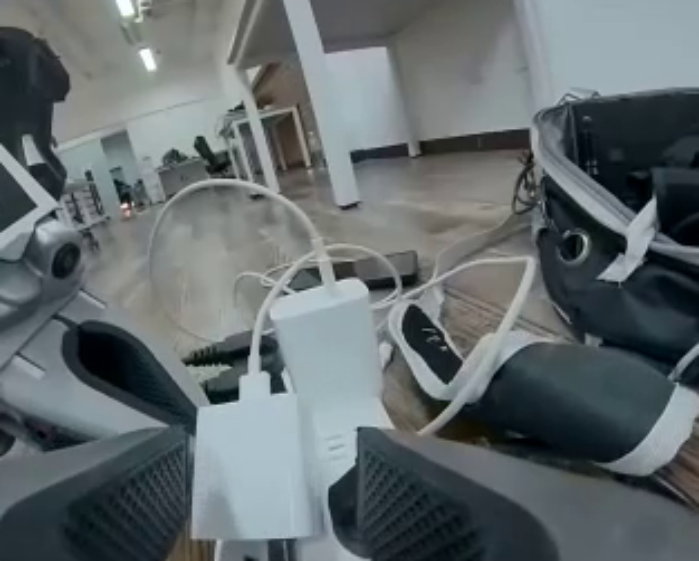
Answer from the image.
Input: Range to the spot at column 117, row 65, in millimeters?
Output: 4079 millimeters
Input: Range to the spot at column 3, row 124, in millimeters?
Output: 909 millimeters
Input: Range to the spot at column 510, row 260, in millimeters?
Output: 365 millimeters
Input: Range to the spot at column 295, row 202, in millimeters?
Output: 1258 millimeters
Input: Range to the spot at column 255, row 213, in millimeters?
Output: 1233 millimeters
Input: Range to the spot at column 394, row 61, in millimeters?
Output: 1788 millimeters
